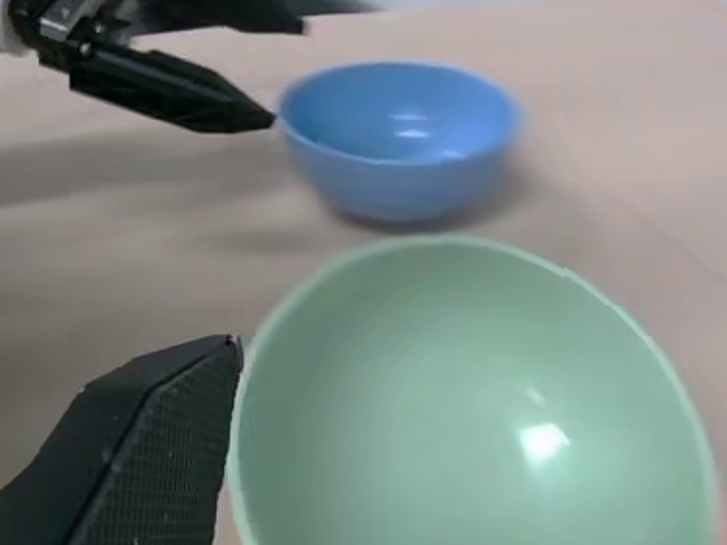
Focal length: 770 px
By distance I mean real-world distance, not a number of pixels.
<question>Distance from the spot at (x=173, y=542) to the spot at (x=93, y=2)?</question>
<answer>11.1 inches</answer>
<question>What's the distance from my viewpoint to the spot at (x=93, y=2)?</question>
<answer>12.2 inches</answer>
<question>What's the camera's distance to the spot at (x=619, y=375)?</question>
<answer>9.1 inches</answer>
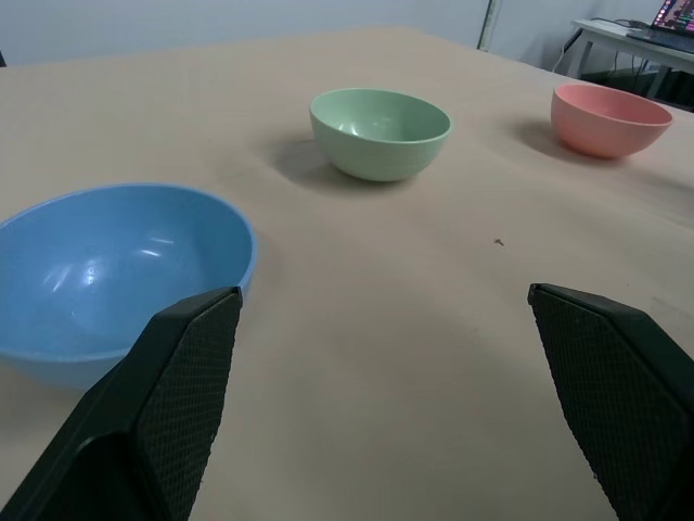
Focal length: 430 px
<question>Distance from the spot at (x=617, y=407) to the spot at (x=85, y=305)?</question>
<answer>10.4 inches</answer>
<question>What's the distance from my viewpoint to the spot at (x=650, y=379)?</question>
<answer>2.5 inches</answer>
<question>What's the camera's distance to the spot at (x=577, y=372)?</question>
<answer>3.3 inches</answer>
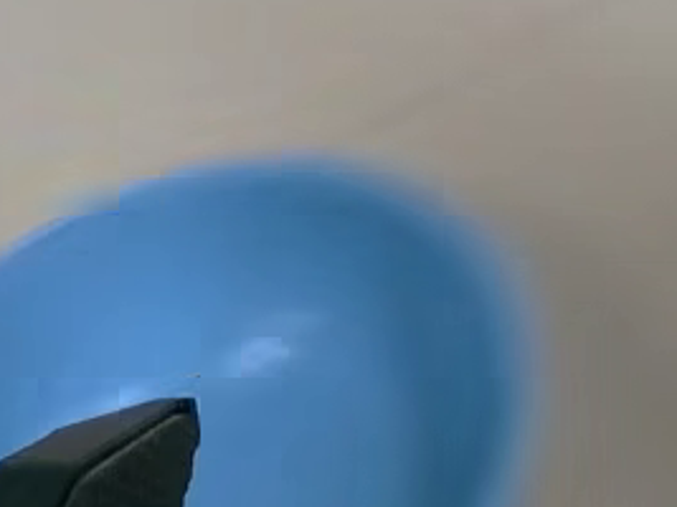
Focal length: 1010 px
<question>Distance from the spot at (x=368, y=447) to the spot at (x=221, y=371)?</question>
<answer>1.9 inches</answer>
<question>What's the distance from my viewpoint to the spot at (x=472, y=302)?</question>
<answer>8.1 inches</answer>
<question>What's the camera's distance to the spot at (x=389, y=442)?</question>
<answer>8.8 inches</answer>
